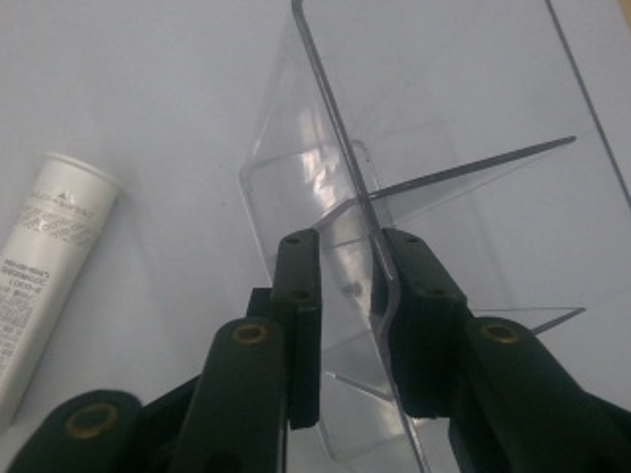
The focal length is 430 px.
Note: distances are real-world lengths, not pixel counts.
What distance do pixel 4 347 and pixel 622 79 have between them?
327mm

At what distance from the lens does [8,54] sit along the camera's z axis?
0.16 m

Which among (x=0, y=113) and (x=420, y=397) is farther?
(x=0, y=113)

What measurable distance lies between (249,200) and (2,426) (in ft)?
0.37

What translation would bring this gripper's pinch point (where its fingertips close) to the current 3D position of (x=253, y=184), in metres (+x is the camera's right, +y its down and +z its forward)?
(-0.031, -0.028, 0.063)

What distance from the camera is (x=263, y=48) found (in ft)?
0.63

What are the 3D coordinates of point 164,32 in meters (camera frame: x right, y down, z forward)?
(-0.064, -0.087, 0.179)

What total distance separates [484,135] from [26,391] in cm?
22.3

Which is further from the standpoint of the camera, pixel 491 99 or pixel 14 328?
pixel 491 99

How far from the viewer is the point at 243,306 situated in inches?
6.61

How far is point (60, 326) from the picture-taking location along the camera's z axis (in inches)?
5.80

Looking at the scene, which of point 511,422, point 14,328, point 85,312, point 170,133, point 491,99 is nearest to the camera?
point 511,422

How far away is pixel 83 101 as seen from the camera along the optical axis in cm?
16.4

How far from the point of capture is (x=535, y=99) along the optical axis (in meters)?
0.23

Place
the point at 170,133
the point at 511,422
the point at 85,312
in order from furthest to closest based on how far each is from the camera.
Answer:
the point at 170,133 → the point at 85,312 → the point at 511,422

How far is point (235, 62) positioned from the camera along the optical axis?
186 millimetres

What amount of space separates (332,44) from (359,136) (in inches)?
1.85

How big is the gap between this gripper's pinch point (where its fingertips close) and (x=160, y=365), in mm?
85

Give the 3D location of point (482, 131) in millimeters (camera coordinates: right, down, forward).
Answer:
(84, -53, 218)

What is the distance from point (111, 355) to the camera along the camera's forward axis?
0.15 m

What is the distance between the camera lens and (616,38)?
260mm

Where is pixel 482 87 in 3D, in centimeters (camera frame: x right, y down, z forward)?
(8.6, -7.7, 22.3)

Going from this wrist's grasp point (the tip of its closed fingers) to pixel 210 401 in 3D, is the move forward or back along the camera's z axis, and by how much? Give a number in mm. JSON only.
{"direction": "back", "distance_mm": 59}

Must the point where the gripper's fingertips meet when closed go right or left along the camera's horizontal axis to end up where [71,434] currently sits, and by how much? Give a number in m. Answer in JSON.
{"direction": "left", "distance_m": 0.035}

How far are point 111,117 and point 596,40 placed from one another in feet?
0.88

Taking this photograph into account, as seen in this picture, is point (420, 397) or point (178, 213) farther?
point (178, 213)

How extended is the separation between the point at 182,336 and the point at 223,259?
0.03 meters
